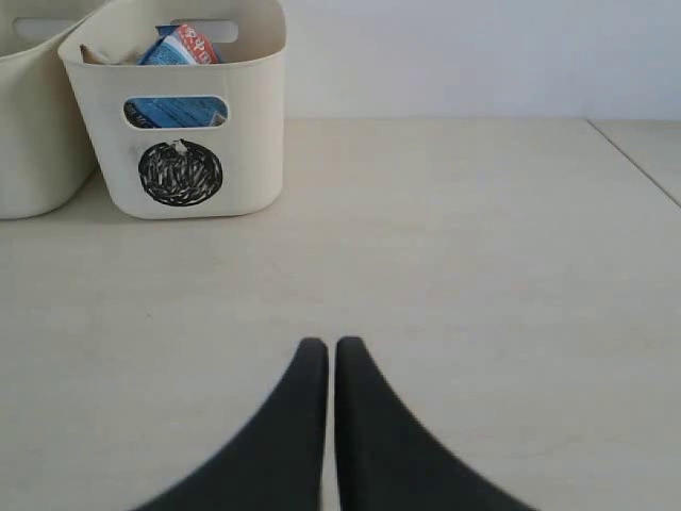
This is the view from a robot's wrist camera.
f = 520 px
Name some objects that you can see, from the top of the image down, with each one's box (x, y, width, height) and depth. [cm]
- white plastic bin: [60, 0, 226, 219]; 44.3 cm
- white plastic bin: [0, 0, 102, 219]; 45.2 cm
- blue snack bag: [124, 24, 104, 105]; 42.4 cm

